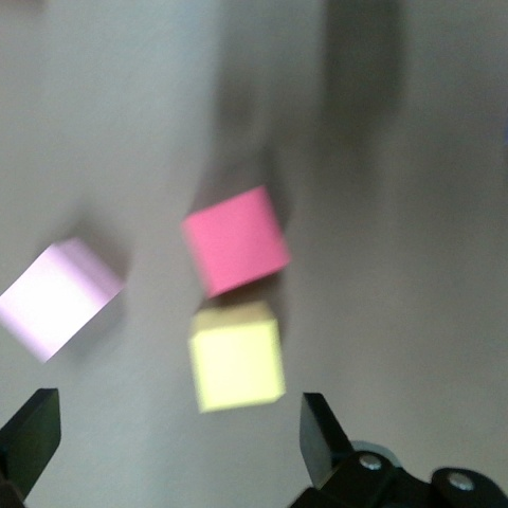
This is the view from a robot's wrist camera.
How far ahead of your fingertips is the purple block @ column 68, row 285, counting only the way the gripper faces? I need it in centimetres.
14 centimetres.

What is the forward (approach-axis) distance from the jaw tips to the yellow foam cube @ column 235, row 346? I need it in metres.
0.14 metres.

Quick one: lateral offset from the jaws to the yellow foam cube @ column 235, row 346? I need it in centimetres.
3 centimetres to the right.

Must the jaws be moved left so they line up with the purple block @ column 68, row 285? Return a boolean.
True

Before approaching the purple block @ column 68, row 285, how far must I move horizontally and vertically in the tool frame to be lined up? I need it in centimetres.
9 centimetres to the left; 3 centimetres up.

